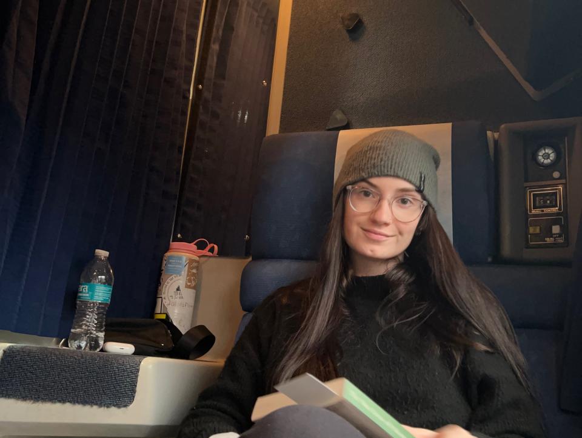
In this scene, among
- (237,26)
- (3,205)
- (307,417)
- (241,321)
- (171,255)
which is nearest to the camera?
(307,417)

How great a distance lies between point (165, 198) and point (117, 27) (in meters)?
0.55

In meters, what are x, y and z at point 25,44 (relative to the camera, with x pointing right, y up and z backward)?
(-0.58, 0.38, -1.15)

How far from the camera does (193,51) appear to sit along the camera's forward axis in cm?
190

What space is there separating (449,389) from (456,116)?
2.75ft

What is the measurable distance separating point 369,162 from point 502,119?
543 millimetres

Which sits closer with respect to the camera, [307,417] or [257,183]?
[307,417]

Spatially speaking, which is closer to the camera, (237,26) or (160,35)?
(160,35)

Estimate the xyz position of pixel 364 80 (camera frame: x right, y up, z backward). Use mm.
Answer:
(230, 437, -1670)

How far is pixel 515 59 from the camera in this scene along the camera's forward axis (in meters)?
1.42

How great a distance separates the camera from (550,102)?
1.45 metres

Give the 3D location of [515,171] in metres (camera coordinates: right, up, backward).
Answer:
(0.54, 0.11, -1.28)

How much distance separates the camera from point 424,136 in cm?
132

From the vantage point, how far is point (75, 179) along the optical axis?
1347 millimetres

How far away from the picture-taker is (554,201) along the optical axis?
1.24 m

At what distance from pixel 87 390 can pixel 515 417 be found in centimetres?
74

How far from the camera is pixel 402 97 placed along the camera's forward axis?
1.61 meters

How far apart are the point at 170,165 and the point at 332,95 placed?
0.58m

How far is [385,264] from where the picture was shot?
1.21 metres

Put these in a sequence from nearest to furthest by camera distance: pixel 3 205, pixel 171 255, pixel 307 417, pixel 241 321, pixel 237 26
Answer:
pixel 307 417 < pixel 3 205 < pixel 241 321 < pixel 171 255 < pixel 237 26

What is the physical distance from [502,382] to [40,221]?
1.05 metres

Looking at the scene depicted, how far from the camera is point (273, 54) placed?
7.65 ft

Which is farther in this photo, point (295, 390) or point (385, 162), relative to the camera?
point (385, 162)
